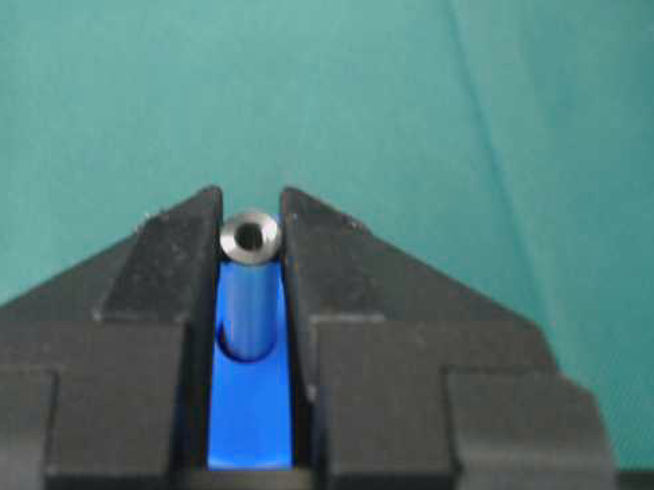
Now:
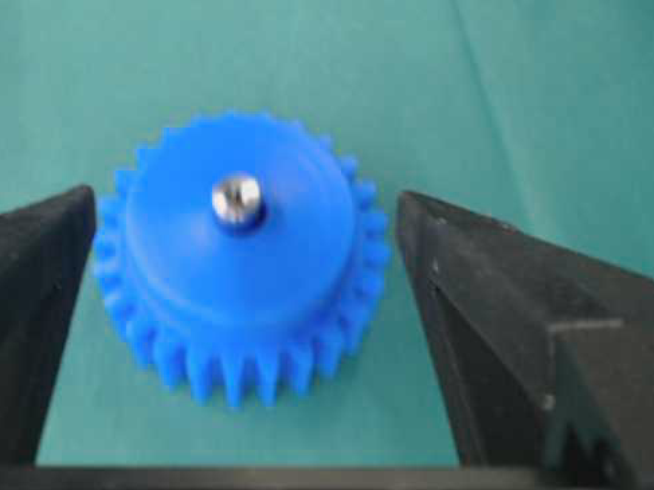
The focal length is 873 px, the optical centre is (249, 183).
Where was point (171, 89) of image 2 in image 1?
[173, 178]
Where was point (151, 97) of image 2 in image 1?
[151, 186]
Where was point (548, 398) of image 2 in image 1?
on the gripper
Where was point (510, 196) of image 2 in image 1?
[534, 306]
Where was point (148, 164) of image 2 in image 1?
hidden
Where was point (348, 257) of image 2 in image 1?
hidden
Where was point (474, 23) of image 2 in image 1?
[494, 116]
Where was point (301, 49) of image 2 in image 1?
[311, 138]
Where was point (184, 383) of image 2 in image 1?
out of view
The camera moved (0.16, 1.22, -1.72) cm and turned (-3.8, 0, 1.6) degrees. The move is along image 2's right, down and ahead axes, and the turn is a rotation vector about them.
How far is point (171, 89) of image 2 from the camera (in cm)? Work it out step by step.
Same point in image 1: (173, 178)
Lens distortion: small
Without the rotation = (173, 178) rotated by (3.8, 0, -1.6) degrees = (172, 122)
Shift in y = 122 - 89 = 33 px
Pixels from centre = 122 - 183 = -61 px
Depth = (focal length · move down - pixels from centre · move ahead) / shift = (873 · 1.22 - (-61) · (-1.72)) / 33 = (1065.06 - 104.92) / 33 = 960.14 / 33 = 29.1 cm
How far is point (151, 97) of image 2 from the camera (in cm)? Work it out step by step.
Same point in image 1: (151, 186)
Lens distortion: small
Without the rotation = (151, 186) rotated by (3.8, 0, -1.6) degrees = (150, 131)
Shift in y = 131 - 97 = 34 px
Pixels from centre = 131 - 183 = -52 px
Depth = (focal length · move down - pixels from centre · move ahead) / shift = (873 · 1.22 - (-52) · (-1.72)) / 34 = (1065.06 - 89.44) / 34 = 975.62 / 34 = 28.7 cm
